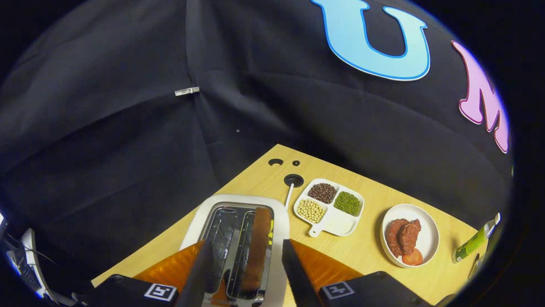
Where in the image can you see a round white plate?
(428, 237)

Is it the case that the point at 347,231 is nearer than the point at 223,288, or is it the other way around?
the point at 223,288

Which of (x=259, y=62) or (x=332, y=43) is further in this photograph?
(x=259, y=62)

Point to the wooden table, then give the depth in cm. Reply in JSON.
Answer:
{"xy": [368, 243], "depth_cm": 32.2}

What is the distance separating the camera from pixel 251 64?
555mm

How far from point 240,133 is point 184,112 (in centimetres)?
25.9

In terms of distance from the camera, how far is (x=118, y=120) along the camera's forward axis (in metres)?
0.437

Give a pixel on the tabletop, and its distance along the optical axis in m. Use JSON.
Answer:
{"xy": [252, 180], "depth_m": 0.502}

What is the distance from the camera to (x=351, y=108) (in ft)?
1.555

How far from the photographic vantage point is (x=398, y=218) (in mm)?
357

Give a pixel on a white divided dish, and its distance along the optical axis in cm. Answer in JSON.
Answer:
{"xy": [331, 222], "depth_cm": 36.6}

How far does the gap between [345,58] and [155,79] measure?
0.604 metres

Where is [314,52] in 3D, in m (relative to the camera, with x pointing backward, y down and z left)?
(-0.430, -0.327, -0.127)

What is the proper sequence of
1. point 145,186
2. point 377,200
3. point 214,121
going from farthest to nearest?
point 214,121
point 145,186
point 377,200

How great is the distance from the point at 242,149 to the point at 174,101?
386mm

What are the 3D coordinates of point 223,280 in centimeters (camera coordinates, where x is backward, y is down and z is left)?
(-12.9, 13.8, 4.2)

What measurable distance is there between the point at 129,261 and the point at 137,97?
0.567m

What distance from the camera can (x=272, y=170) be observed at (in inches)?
21.34

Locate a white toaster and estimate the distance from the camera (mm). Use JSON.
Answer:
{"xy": [273, 221], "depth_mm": 197}

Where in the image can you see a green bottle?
(473, 243)

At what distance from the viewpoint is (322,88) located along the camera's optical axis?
1.606 feet

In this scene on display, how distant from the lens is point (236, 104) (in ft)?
2.204

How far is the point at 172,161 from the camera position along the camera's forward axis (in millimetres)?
669
